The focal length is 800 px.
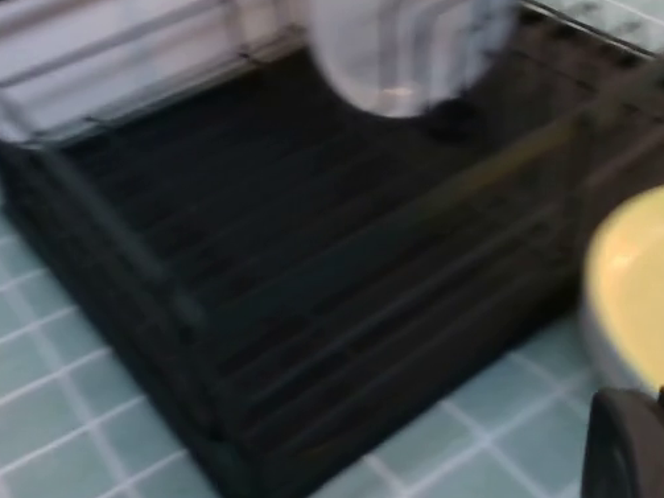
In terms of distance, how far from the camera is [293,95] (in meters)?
0.60

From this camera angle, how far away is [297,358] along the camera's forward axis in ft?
1.37

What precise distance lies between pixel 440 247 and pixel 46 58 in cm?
30.1

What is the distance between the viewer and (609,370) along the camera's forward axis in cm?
37.1

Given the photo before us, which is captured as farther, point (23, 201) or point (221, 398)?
point (23, 201)

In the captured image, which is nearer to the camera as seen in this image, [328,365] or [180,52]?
[328,365]

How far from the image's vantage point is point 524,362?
0.41 metres

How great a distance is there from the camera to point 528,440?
14.90 inches

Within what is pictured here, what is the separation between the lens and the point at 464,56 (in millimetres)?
542

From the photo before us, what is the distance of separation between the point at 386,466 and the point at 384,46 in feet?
0.92

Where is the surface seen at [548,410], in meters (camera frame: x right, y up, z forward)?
(0.105, -0.078, 0.389)

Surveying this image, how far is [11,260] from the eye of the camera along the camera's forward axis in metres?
0.50

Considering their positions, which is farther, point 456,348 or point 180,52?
point 180,52

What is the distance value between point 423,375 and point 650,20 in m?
0.42

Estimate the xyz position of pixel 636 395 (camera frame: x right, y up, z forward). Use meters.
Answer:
(0.041, -0.020, 0.109)

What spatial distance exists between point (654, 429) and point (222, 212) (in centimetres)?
42.6

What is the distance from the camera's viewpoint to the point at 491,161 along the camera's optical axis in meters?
0.34

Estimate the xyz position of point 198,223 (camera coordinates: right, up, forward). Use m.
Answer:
(-0.083, 0.016, 0.501)

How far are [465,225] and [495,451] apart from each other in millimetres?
153

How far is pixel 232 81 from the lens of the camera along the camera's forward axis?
0.62 metres

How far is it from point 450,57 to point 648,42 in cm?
19.0
